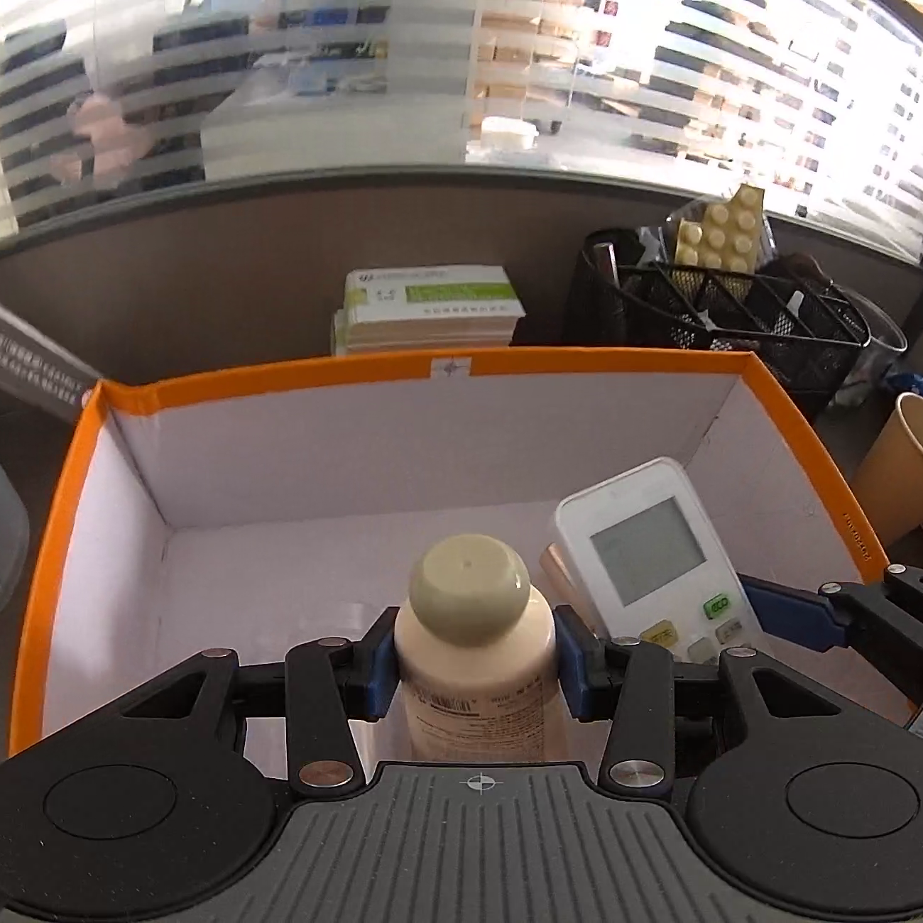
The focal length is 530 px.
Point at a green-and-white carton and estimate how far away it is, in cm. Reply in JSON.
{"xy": [429, 317], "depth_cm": 26.6}
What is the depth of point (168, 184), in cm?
21.4
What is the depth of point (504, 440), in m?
0.234
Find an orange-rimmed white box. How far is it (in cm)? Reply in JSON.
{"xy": [412, 370], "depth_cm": 19.3}
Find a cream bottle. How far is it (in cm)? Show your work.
Pixel: (476, 654)
Endpoints: (399, 658), (555, 642)
Span in the image = √((555 - 399)² + (658 - 642)²) = 157 px
Physical span ≈ 3.6 cm
Depth = focal length × physical span / span in the image = 530 × 3.6 / 157 = 12.2 cm
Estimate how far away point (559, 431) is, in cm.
23.7
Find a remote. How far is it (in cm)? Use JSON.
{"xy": [653, 554], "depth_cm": 17.2}
